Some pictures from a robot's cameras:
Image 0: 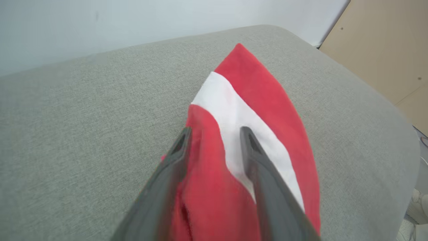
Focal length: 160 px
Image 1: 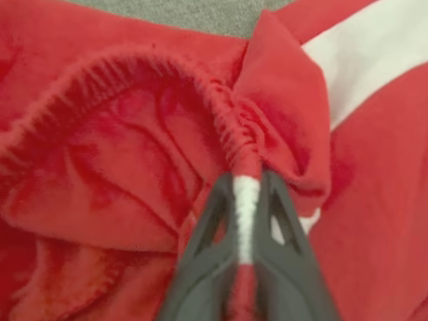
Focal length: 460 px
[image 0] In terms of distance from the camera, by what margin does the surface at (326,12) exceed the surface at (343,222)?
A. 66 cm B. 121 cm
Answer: A
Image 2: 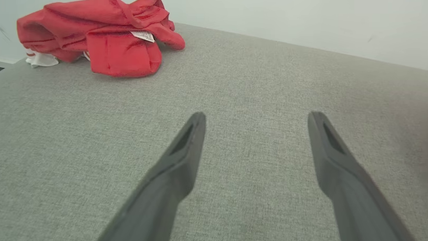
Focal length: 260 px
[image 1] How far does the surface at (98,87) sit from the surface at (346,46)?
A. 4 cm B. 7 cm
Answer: B
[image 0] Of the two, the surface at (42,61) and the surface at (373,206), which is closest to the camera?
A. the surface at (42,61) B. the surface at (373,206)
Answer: B
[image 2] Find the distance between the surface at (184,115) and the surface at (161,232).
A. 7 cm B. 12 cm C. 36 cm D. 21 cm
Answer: D
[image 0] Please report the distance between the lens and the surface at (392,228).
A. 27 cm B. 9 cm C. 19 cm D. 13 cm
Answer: C
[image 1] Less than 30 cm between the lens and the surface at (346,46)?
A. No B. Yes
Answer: B
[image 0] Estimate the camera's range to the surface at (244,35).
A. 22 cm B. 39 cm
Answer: B
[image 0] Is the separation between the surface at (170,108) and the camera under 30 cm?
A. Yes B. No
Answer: A
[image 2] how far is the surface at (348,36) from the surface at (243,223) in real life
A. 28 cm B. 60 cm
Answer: B
